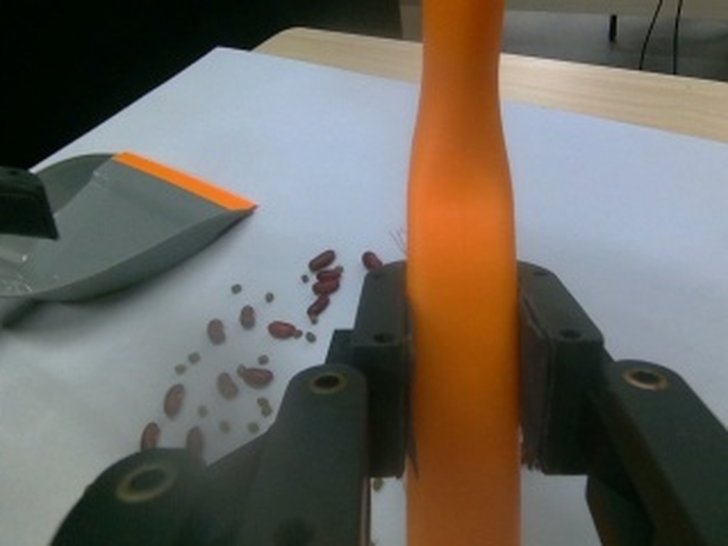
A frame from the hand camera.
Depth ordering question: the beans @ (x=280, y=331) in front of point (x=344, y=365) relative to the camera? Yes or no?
no
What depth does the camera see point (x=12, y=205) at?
17.7 cm
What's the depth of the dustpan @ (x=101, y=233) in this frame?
37.6 cm
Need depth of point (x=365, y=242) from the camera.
30.1 cm
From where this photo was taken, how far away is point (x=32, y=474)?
25.4 cm
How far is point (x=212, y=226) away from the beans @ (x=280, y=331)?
10.3 cm
